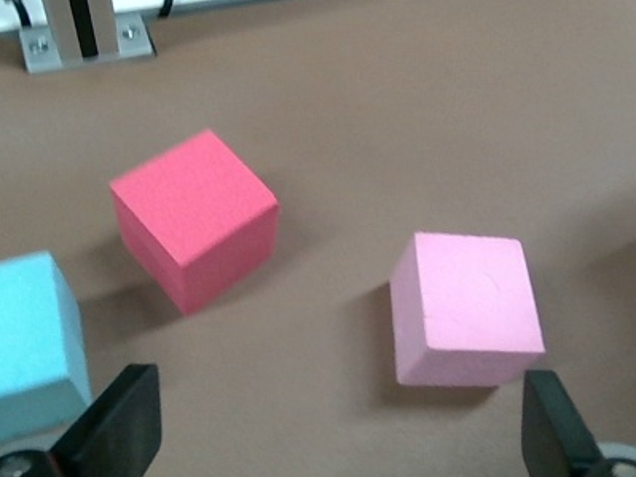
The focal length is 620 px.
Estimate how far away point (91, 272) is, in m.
0.338
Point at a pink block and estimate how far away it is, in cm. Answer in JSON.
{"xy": [464, 310], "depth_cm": 30.7}
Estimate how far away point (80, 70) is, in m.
0.414
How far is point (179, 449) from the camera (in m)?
0.296
